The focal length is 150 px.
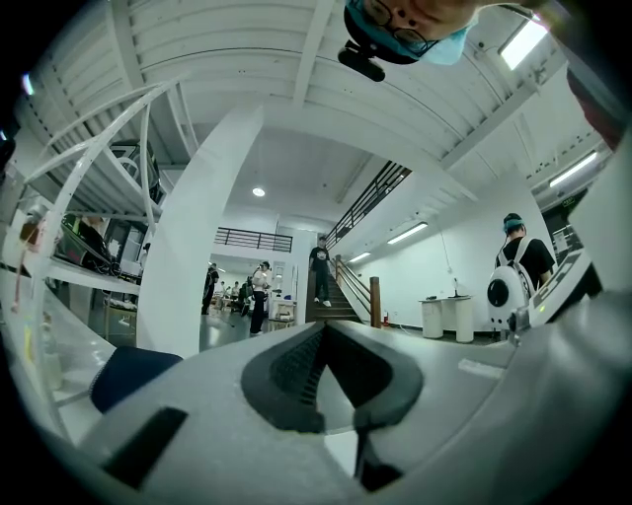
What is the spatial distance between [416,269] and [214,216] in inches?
158.56

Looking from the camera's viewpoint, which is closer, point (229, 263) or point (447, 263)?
point (447, 263)

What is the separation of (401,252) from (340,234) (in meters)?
2.489

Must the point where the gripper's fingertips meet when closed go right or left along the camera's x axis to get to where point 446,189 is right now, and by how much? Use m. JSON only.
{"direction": "right", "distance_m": 2.335}

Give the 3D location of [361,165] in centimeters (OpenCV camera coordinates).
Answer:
(164.7, -328.0, 516.2)

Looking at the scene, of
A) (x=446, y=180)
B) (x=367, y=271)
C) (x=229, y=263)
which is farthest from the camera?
(x=229, y=263)

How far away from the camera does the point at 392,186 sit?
10.121 ft

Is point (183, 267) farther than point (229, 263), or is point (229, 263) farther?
point (229, 263)

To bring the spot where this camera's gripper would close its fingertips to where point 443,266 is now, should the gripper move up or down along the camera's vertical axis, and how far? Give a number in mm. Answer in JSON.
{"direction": "down", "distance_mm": 303}

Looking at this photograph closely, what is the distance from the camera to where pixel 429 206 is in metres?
2.661

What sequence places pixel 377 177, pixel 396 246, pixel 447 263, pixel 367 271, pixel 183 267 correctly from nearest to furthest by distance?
pixel 183 267
pixel 447 263
pixel 377 177
pixel 396 246
pixel 367 271

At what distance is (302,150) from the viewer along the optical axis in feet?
15.192

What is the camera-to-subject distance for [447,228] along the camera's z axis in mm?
2609

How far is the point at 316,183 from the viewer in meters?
6.141

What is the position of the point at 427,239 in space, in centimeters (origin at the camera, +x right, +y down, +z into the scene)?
(259.9, -26.4, 312.3)

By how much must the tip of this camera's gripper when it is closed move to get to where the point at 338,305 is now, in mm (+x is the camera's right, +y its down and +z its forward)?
(463, 1311, 3410)

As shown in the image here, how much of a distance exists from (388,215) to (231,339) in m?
3.998

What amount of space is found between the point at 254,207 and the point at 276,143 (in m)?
3.564

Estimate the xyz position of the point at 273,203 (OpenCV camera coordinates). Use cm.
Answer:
(-230.2, -233.1, 708.2)

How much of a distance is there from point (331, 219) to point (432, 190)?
17.998 ft

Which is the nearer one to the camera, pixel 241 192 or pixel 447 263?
pixel 447 263

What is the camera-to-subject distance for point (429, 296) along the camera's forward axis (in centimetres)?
282.7

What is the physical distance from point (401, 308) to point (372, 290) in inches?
55.83

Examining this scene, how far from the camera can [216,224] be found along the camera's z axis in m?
0.803

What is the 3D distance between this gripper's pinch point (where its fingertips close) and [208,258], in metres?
0.906

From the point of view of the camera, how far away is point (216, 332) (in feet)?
7.741

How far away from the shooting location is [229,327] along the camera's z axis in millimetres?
2840
